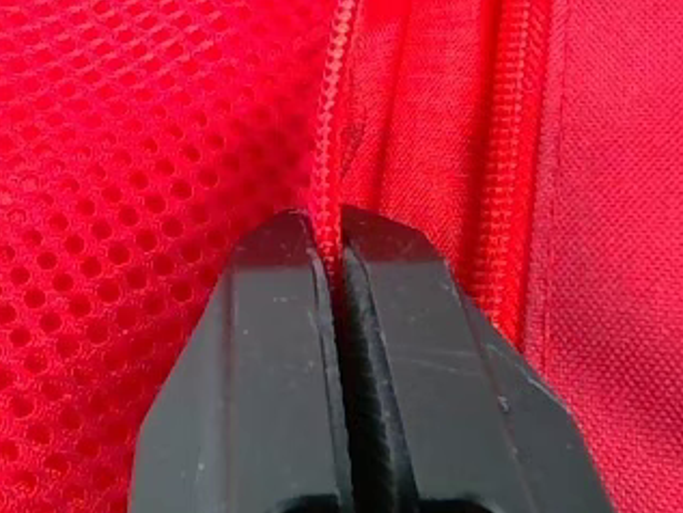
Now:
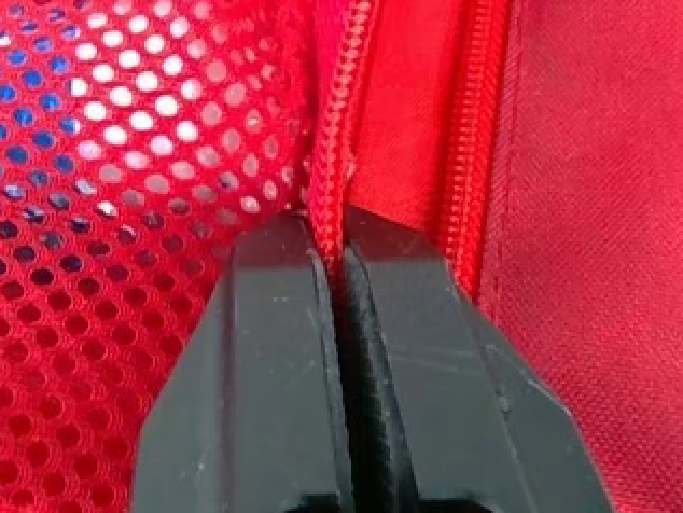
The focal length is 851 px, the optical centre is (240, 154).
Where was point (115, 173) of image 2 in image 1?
moved
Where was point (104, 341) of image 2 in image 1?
moved
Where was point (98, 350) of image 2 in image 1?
moved
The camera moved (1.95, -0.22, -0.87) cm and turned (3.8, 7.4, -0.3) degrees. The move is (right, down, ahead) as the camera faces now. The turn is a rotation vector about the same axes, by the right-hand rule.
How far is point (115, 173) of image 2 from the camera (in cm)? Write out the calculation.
In image 1: it moved, so can't triangulate
Estimated depth ≈ 10.1 cm
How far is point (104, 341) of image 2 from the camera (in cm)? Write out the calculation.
In image 1: it moved, so can't triangulate
Estimated depth ≈ 9.6 cm
